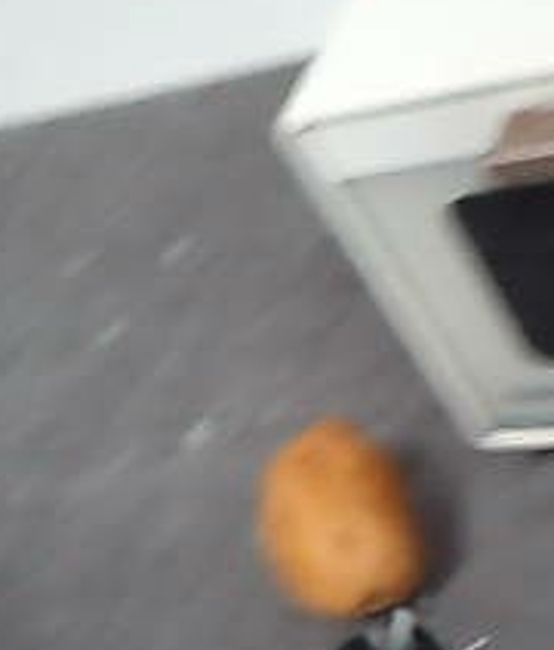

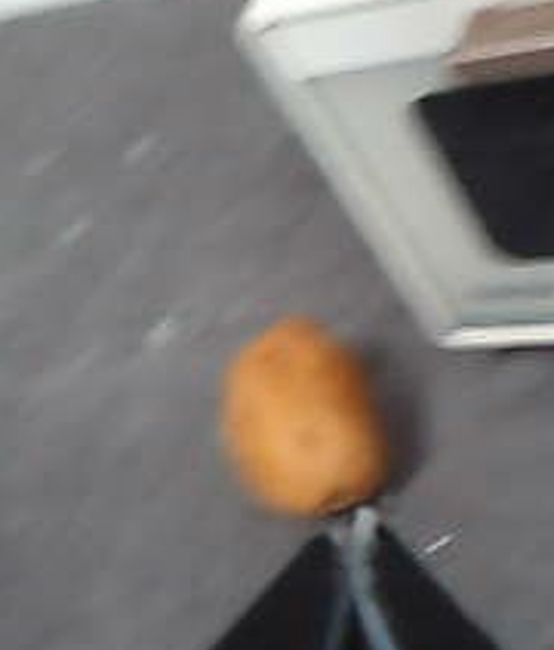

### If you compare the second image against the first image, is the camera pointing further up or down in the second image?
down

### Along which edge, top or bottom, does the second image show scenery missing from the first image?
bottom

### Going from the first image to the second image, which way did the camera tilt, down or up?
down

